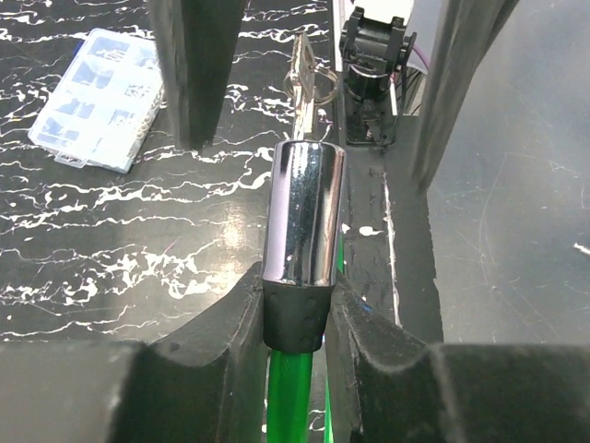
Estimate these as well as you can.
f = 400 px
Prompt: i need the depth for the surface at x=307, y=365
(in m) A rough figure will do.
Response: ~0.11 metres

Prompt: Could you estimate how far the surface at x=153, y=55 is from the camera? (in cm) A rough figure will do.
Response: ~59 centimetres

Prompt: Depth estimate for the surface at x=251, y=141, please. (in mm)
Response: ~578 millimetres

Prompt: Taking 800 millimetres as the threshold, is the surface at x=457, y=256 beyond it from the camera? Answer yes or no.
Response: No

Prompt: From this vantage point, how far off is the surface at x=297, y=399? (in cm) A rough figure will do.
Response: ~11 centimetres

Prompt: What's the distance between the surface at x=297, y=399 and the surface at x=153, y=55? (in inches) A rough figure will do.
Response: ~23 inches

